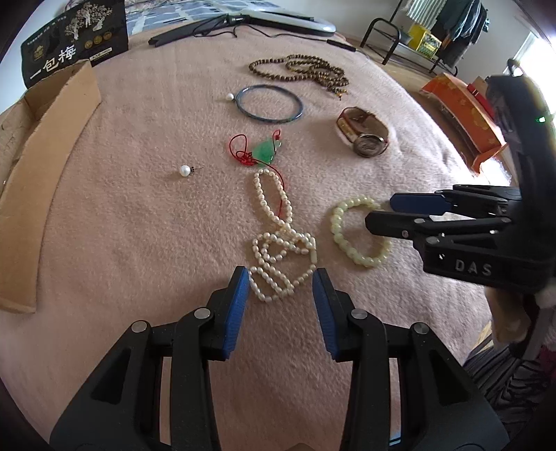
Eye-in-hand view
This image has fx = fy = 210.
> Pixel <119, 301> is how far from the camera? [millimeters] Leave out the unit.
102
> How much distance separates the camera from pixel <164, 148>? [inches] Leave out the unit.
6.0
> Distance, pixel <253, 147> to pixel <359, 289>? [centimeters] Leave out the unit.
13.8
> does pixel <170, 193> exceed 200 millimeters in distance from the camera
no
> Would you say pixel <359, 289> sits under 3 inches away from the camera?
no
